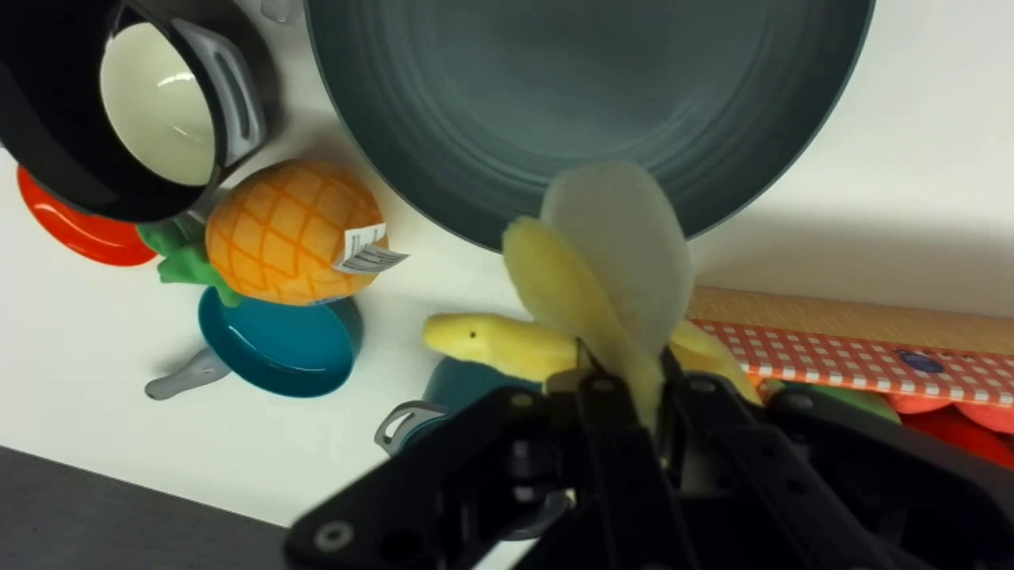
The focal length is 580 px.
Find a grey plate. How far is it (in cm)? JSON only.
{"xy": [494, 92], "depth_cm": 32.1}
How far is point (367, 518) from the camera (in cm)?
8.9
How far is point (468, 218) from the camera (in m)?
0.34
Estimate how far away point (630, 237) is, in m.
0.15
